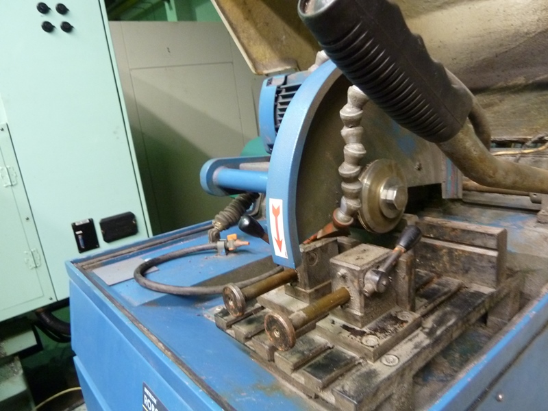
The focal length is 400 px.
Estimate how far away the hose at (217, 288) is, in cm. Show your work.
Opposite edges: (155, 290), (281, 266)
Real span: about 24.1 cm
Apparent span = sqrt((281 - 155)^2 + (290 - 266)^2) = 128 px
Depth = focal length * real span / apparent span = 400 * 24.1 / 128 = 75.3 cm
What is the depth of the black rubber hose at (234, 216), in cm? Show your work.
Opposite edges: (208, 240), (259, 194)
Real span: about 15.3 cm
Apparent span = sqrt((259 - 208)^2 + (240 - 194)^2) = 69 px
Depth = focal length * real span / apparent span = 400 * 15.3 / 69 = 88.7 cm
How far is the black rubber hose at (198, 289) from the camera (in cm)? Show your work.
Opposite edges: (133, 277), (282, 267)
Real span: about 28.0 cm
Apparent span = sqrt((282 - 133)^2 + (277 - 267)^2) = 149 px
Depth = focal length * real span / apparent span = 400 * 28.0 / 149 = 75.2 cm
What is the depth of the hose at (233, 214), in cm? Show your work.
Opposite edges: (208, 240), (259, 194)
Real span: about 15.3 cm
Apparent span = sqrt((259 - 208)^2 + (240 - 194)^2) = 69 px
Depth = focal length * real span / apparent span = 400 * 15.3 / 69 = 88.7 cm
